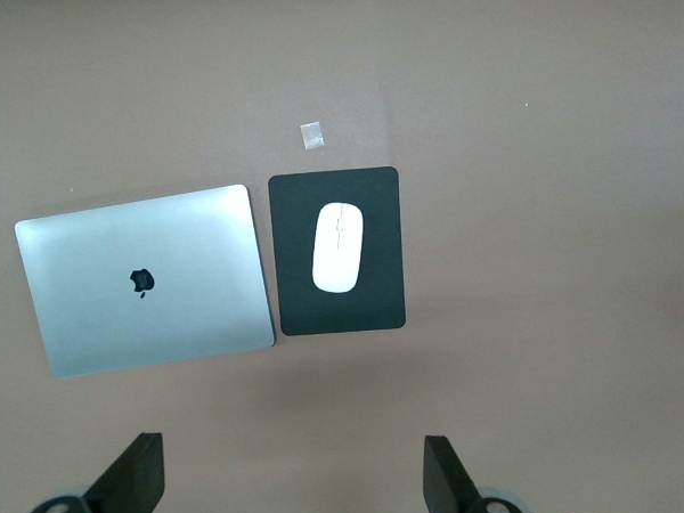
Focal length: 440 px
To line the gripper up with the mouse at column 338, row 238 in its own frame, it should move 2.9 cm right and 7.7 cm up.
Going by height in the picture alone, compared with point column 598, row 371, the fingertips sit lower.
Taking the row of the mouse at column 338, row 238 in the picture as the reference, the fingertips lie below it.
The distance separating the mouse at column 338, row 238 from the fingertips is 41.1 cm.
